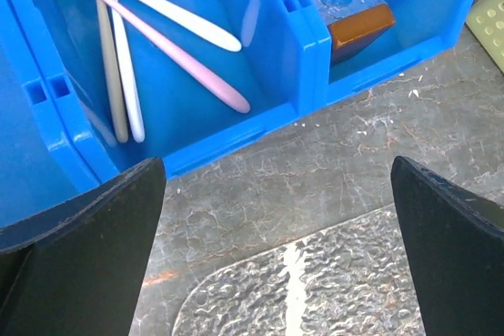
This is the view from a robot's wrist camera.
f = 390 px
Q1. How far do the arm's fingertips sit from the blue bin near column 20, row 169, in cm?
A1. Measured at the fingertips, my distance to the blue bin near column 20, row 169 is 24 centimetres.

